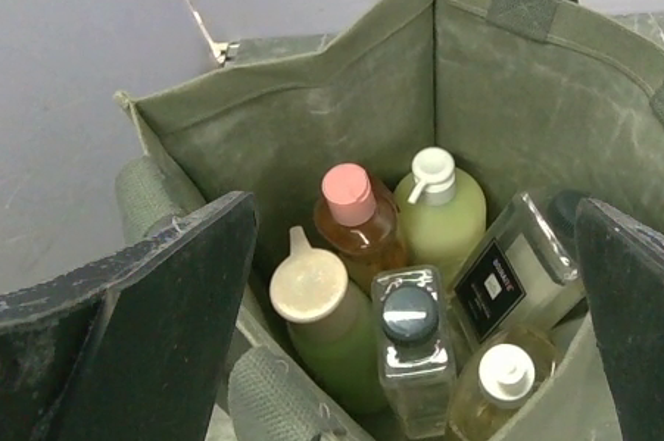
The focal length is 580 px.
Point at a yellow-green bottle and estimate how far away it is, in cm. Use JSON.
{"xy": [442, 205], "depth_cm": 43.5}
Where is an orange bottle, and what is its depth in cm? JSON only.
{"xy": [357, 212], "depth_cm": 37.2}
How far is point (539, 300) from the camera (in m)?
0.39
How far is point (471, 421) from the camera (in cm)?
32.2
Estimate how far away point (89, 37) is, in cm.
50.1
